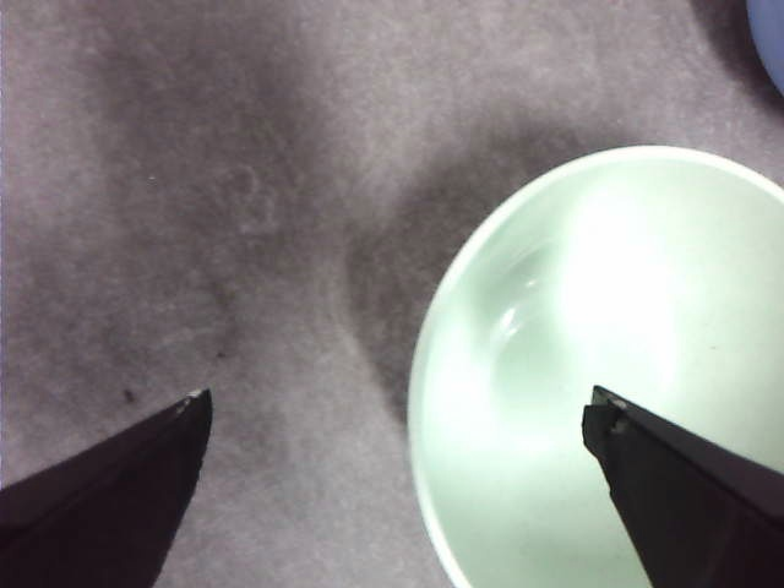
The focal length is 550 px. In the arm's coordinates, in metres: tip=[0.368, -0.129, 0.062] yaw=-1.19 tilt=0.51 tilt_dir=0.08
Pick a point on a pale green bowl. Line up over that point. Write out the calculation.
Pale green bowl: pixel (627, 275)
Where the gripper would land: (399, 406)
Gap right in the image ≈ 0.086 m
Gap up in the image ≈ 0.041 m
Image right, in the arm's axes = (cos(yaw), sin(yaw)) = (cos(-1.19), sin(-1.19)) = (0.372, -0.928)
Image up, in the arm's axes = (-sin(yaw), cos(yaw)) = (0.928, 0.372)
Move = gap right · image right + gap up · image up = 0.086 · (0.372, -0.928) + 0.041 · (0.928, 0.372) = (0.070, -0.065) m
Goal = tip + move = (0.368, -0.129) + (0.070, -0.065) = (0.438, -0.194) m
Length of the move = √(0.070² + (-0.065)²) = 0.096 m
Lined up before the move (within 0.02 m)? 0.096 ≥ 0.02, so no
